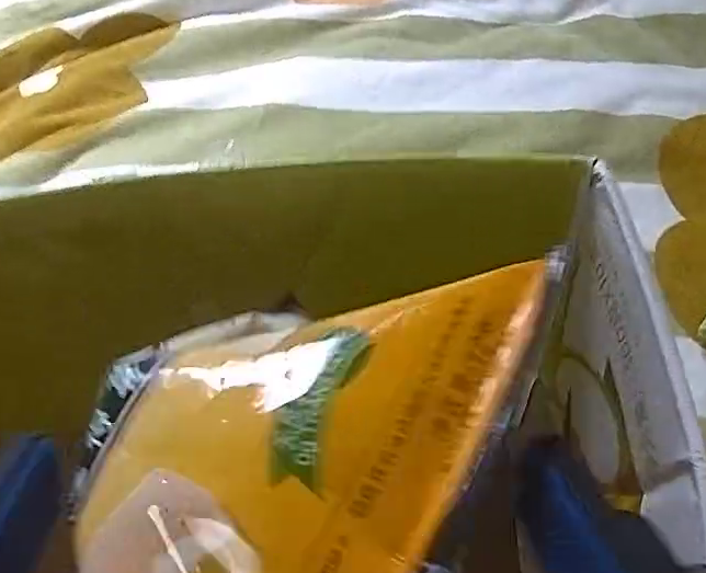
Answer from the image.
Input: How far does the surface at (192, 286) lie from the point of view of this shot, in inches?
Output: Its depth is about 8.3 inches.
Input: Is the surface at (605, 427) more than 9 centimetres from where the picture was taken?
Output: yep
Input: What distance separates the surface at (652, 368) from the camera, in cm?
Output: Close to 15.2 centimetres.
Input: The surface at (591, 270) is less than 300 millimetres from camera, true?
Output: yep
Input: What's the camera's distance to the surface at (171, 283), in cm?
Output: Depth: 21.0 centimetres.
